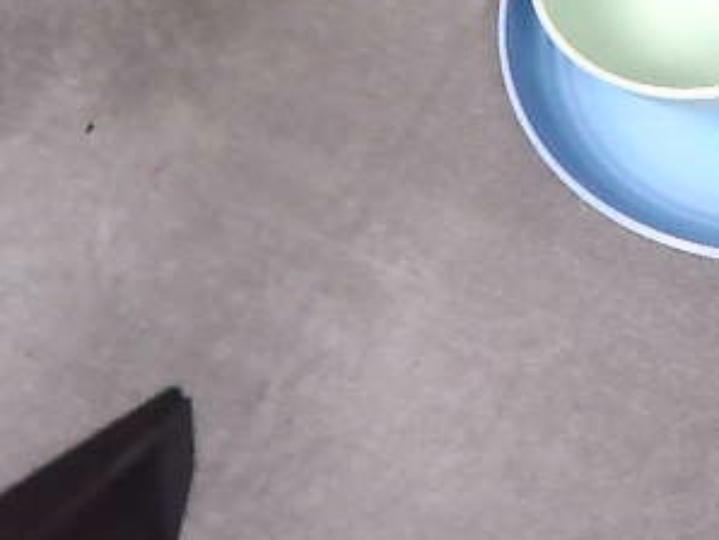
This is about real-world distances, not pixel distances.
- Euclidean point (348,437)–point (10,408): 0.141 m
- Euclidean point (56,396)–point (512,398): 0.179 m
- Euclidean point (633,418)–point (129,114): 0.250 m
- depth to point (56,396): 0.438 m
